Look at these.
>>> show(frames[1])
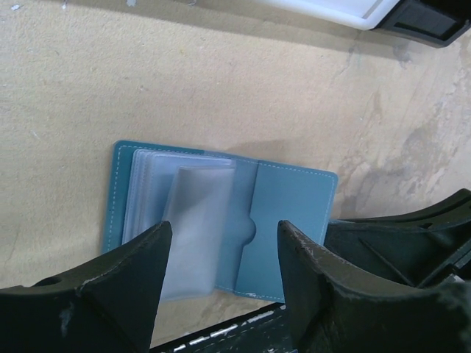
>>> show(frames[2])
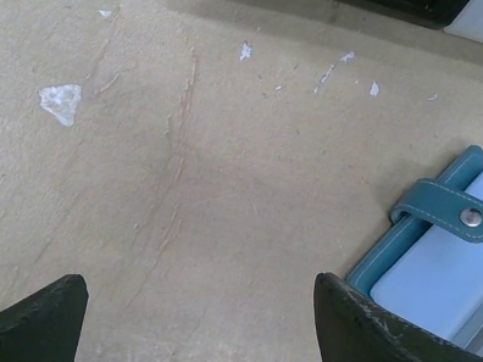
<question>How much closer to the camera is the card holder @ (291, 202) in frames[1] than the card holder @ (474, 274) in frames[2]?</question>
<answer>2.1 in</answer>
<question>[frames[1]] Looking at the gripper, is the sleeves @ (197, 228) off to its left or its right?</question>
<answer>Left</answer>
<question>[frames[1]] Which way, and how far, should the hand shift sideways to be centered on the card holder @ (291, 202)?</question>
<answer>Right: 1.8 in</answer>
